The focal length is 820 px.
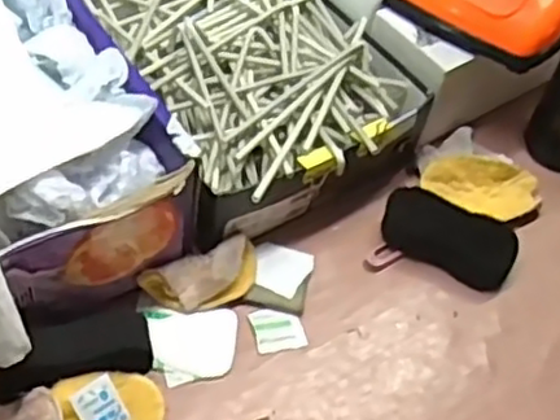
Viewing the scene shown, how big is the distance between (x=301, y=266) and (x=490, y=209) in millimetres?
209

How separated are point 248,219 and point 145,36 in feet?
0.669

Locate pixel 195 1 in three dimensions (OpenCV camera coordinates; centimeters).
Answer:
(-8.5, -20.8, 82.7)

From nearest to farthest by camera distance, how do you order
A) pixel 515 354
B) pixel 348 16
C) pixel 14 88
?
pixel 14 88 < pixel 515 354 < pixel 348 16

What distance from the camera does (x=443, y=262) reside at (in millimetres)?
792

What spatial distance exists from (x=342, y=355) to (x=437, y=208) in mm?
180

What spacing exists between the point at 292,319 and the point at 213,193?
0.134 m

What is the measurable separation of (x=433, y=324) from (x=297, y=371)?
13.7 centimetres

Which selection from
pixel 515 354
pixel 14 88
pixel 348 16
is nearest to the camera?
pixel 14 88

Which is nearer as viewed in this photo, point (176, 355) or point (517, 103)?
point (176, 355)

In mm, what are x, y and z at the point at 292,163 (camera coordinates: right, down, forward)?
(10, -39, 711)

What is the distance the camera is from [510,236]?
78.1 centimetres

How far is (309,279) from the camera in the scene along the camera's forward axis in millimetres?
759

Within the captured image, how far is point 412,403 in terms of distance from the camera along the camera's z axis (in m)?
0.695

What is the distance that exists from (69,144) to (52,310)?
146 millimetres

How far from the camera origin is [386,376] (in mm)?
709

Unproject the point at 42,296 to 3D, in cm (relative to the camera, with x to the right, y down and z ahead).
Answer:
(-18.9, 6.8, 64.4)

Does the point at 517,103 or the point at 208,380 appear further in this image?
the point at 517,103

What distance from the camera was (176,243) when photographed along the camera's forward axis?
0.713 metres

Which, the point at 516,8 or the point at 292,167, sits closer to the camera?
the point at 292,167

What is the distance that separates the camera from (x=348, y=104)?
778 millimetres

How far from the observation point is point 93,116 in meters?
0.651

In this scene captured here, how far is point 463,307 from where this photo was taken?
2.523ft
